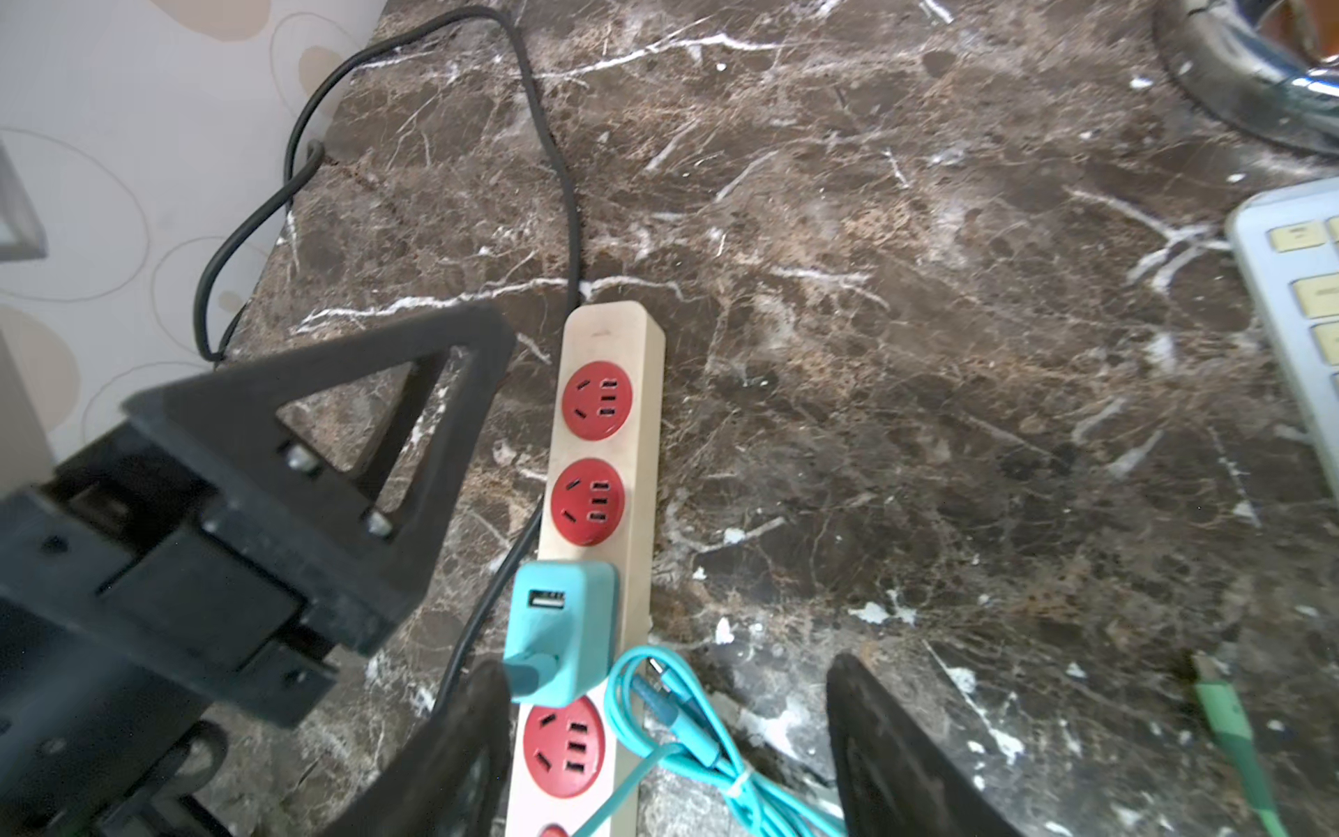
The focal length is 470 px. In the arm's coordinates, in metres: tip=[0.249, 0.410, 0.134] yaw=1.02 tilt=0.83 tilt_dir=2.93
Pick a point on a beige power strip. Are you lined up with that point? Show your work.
Beige power strip: at (611, 333)
Going straight down, the gripper lands at: (763, 627)
Offset right in the image ≈ -0.063 m
Offset up in the image ≈ 0.126 m
Image right, in the arm's axes = (cos(yaw), sin(yaw)) = (cos(1.02), sin(1.02)) = (0.523, 0.852)
Image up, in the arm's axes = (-sin(yaw), cos(yaw)) = (-0.852, 0.523)
Move = offset right × image right + offset up × image up = -0.063 × (0.523, 0.852) + 0.126 × (-0.852, 0.523) = (-0.140, 0.012) m
Target = tip + move = (0.249, 0.410) + (-0.140, 0.012) = (0.109, 0.422) m
Length of the move = √((-0.140)² + 0.012²) = 0.141 m
Lined up (within 0.02 m)? 0.141 ≥ 0.02, so no
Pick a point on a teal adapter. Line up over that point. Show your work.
Teal adapter: at (565, 594)
Going straight down, the gripper lands at: (763, 627)
Offset right in the image ≈ -0.051 m
Offset up in the image ≈ 0.014 m
Image right, in the arm's axes = (cos(yaw), sin(yaw)) = (cos(1.02), sin(1.02)) = (0.523, 0.852)
Image up, in the arm's axes = (-sin(yaw), cos(yaw)) = (-0.852, 0.523)
Move = offset right × image right + offset up × image up = -0.051 × (0.523, 0.852) + 0.014 × (-0.852, 0.523) = (-0.039, -0.036) m
Target = tip + move = (0.249, 0.410) + (-0.039, -0.036) = (0.210, 0.374) m
Length of the move = √((-0.039)² + (-0.036)²) = 0.053 m
Lined up before the move (within 0.02 m)? 0.053 ≥ 0.02, so no
